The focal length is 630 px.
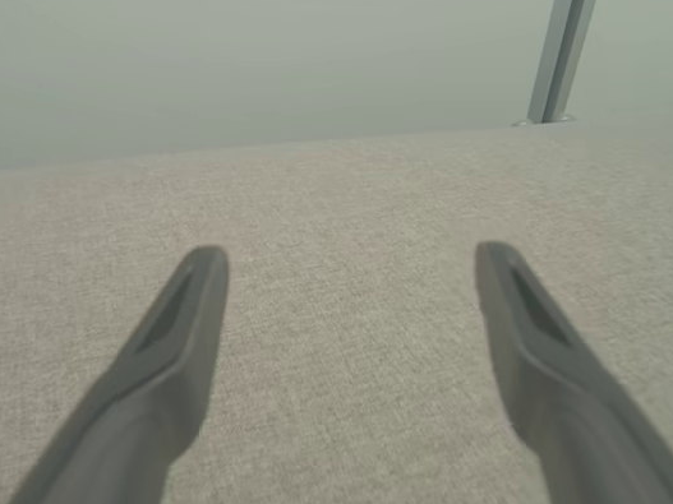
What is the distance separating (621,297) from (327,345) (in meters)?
0.122

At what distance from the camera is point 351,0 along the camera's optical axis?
657mm

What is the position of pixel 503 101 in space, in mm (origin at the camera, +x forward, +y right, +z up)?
(797, 220, 196)

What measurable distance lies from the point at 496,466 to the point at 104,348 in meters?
0.128

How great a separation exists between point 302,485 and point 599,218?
0.207 meters

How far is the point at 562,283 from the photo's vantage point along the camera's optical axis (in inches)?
9.95

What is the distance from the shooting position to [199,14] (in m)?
0.612

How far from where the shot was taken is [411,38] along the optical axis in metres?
0.705

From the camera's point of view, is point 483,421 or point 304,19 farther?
point 304,19

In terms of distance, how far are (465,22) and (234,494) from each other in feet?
2.188

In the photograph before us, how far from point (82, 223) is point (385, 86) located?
51.4 cm

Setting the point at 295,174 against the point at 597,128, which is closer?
the point at 295,174

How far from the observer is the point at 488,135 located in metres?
0.395

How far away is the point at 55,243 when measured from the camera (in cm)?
26.2

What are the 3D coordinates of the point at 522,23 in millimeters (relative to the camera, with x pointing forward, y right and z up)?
(746, 231, 282)

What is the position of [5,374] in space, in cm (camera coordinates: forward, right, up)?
(19.9, -10.2, -3.8)

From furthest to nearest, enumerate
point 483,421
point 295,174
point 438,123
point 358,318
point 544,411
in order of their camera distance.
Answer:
point 438,123
point 295,174
point 358,318
point 483,421
point 544,411

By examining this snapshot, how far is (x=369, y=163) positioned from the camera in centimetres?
34.6

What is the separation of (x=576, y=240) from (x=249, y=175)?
6.50 inches

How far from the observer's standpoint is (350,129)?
737 mm

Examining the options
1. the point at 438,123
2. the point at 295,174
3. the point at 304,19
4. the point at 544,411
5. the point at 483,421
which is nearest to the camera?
the point at 544,411

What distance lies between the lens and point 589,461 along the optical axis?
7.0 centimetres

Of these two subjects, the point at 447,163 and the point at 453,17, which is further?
the point at 453,17
